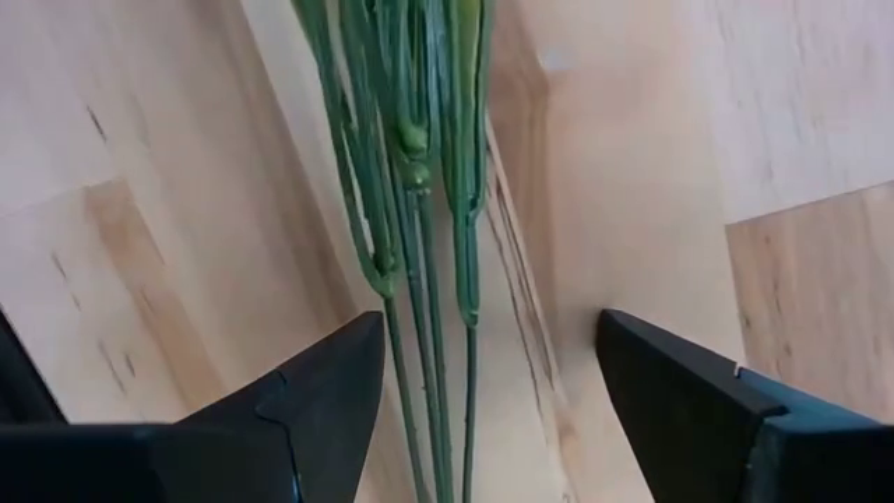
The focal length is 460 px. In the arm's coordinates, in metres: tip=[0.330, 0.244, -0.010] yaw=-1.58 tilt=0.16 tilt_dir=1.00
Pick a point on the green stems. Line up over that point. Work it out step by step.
Green stems: pixel (429, 231)
Spot straight below the gripper: (499, 329)
Offset right in the image ≈ -0.015 m
Offset up in the image ≈ 0.025 m
Image right, in the arm's axes = (cos(yaw), sin(yaw)) = (cos(-1.58), sin(-1.58)) = (-0.009, -1.000)
Image up, in the arm's axes = (-sin(yaw), cos(yaw)) = (1.000, -0.009)
Move = offset right × image right + offset up × image up = -0.015 × (-0.009, -1.000) + 0.025 × (1.000, -0.009) = (0.025, 0.015) m
Goal = tip + move = (0.330, 0.244) + (0.025, 0.015) = (0.355, 0.259) m
Length of the move = √(0.025² + 0.015²) = 0.029 m
Lined up to begin with (within 0.02 m)? 0.029 ≥ 0.02, so no
